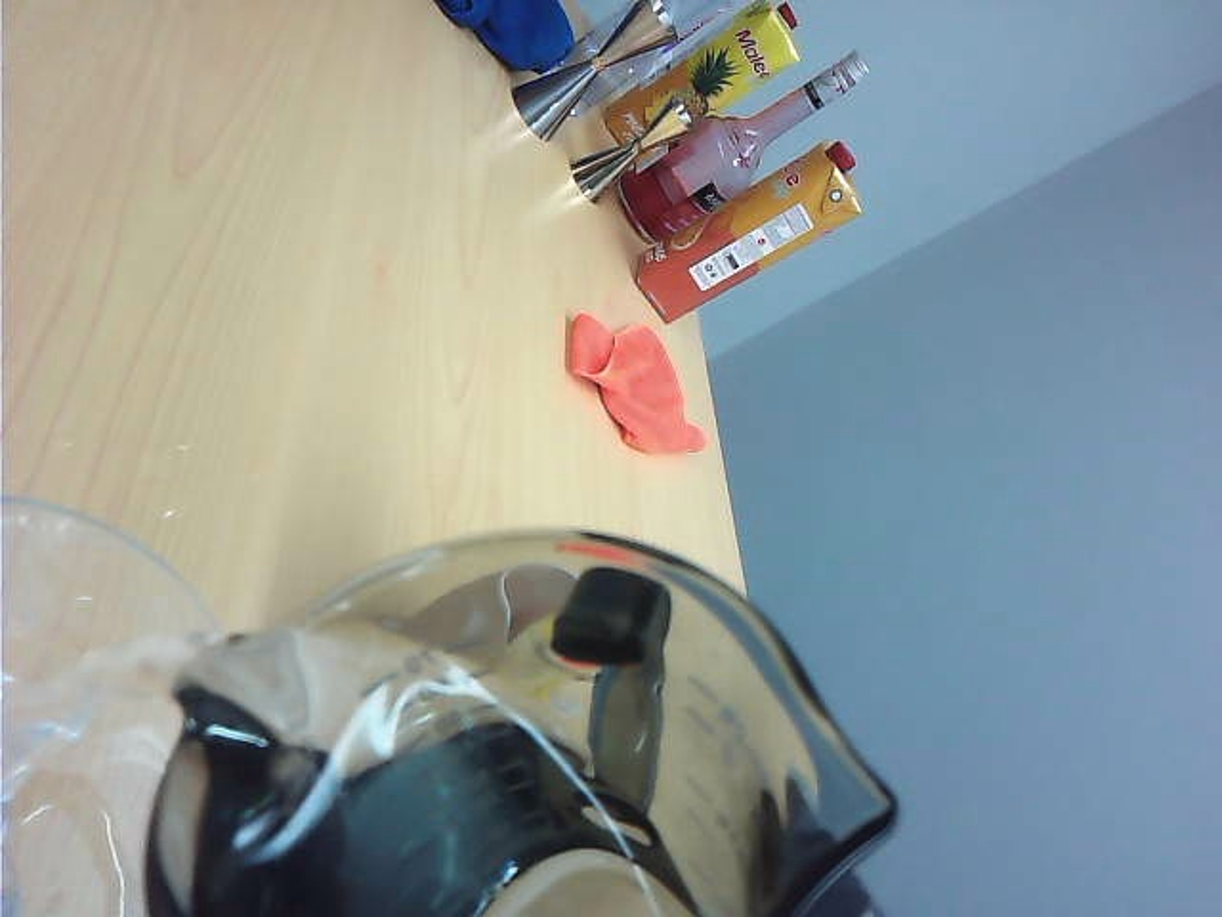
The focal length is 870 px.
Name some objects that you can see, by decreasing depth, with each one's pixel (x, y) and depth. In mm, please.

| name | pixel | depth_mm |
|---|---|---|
| yellow pineapple juice carton | [758, 44] | 986 |
| pink liquid bottle | [718, 159] | 941 |
| silver metal jigger | [594, 174] | 900 |
| silver metal jigger | [545, 104] | 853 |
| orange cloth | [638, 383] | 763 |
| clear glass bowl | [98, 627] | 313 |

